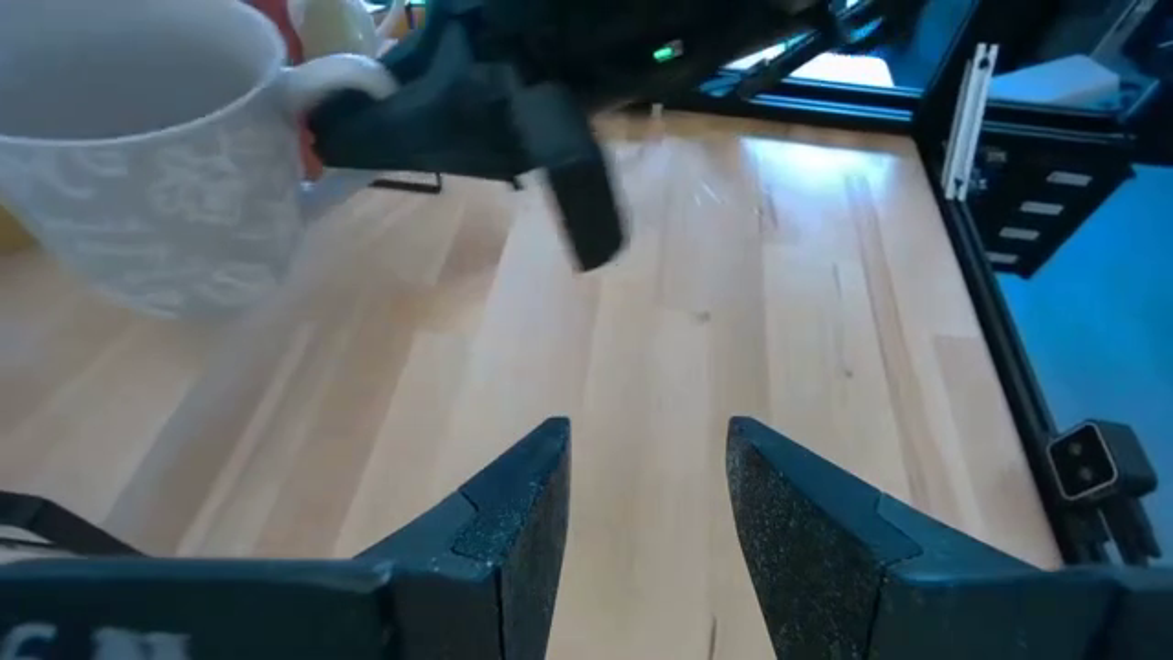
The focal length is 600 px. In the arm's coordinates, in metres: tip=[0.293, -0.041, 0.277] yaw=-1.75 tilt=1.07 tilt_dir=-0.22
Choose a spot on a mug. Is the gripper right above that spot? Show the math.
Mug: at (156, 98)
Spot straight below the gripper: below the picture
Offset right in the picture ≈ -0.183 m
Offset up in the picture ≈ 0.170 m
Picture right, in the arm's axes = (cos(yaw), sin(yaw)) = (cos(-1.75), sin(-1.75)) = (-0.178, -0.984)
Picture up, in the arm's axes = (-sin(yaw), cos(yaw)) = (0.984, -0.178)
Move = offset right × picture right + offset up × picture up = -0.183 × (-0.178, -0.984) + 0.170 × (0.984, -0.178) = (0.200, 0.150) m
Goal = tip + move = (0.293, -0.041) + (0.200, 0.150) = (0.493, 0.109) m
Length of the move = √(0.200² + 0.150²) = 0.250 m
Lined up (within 0.02 m)? 0.250 ≥ 0.02, so no
